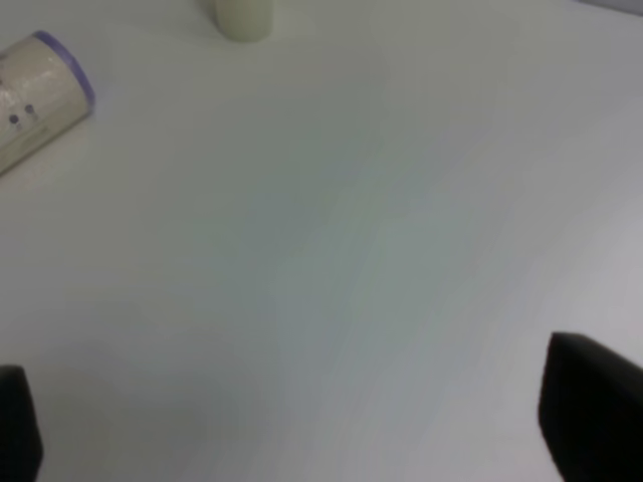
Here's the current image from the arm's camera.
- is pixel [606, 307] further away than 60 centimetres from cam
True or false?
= false
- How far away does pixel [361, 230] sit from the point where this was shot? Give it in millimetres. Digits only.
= 412
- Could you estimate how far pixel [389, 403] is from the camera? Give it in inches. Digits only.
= 13.7
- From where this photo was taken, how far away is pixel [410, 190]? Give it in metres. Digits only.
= 0.432
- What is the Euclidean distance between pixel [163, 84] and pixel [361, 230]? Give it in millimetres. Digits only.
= 198
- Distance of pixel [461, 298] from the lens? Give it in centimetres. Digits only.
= 38.8
